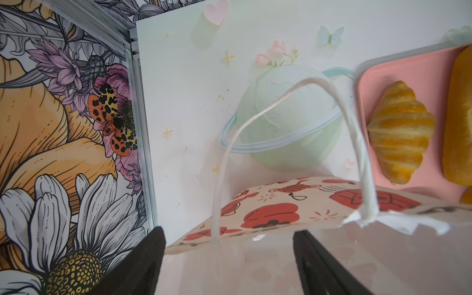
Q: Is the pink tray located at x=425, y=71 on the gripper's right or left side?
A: It's right for the pink tray located at x=425, y=71.
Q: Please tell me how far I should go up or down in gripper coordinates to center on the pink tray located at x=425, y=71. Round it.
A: You'd move 6 cm up.
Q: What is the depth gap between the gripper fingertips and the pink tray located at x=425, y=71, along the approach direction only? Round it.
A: That'd be 24 cm.
